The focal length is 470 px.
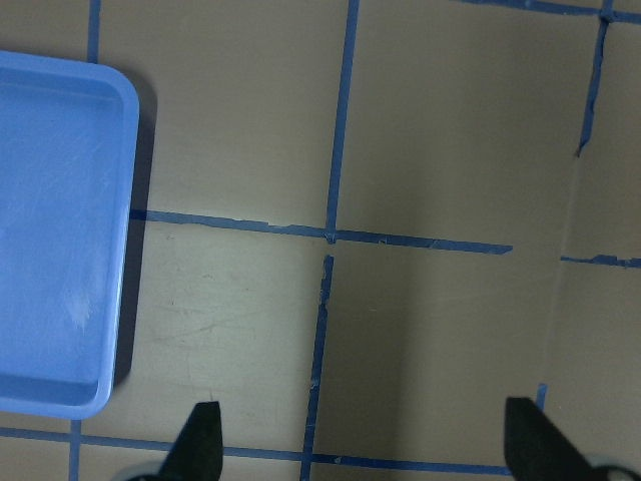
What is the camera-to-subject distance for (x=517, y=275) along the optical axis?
1.588ft

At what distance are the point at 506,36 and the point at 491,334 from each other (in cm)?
29.5

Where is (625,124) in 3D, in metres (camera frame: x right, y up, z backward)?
(0.290, 0.114, -0.454)

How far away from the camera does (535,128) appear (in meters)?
0.45

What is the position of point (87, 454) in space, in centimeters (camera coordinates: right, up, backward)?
(-26.1, -23.2, -50.8)

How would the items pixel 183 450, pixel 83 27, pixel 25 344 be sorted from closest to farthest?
pixel 183 450, pixel 83 27, pixel 25 344

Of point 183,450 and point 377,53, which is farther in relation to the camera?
point 377,53

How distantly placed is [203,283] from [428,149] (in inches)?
10.16

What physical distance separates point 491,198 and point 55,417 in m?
0.47

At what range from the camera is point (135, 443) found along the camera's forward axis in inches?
19.77

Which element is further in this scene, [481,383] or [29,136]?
[481,383]

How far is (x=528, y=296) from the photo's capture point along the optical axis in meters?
0.49

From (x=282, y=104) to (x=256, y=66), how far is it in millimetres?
41

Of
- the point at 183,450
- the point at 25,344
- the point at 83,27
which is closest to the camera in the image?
the point at 183,450

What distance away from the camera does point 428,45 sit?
1.412ft

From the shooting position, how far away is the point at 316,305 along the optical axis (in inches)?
18.99

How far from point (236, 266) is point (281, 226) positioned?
61mm

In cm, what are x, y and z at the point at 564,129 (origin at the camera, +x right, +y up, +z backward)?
(22.9, 10.8, -45.2)

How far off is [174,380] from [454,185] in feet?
1.15

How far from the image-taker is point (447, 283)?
483mm

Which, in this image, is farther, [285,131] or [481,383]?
[481,383]

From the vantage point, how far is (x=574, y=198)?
46.8 centimetres

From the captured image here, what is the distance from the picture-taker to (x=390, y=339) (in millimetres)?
494
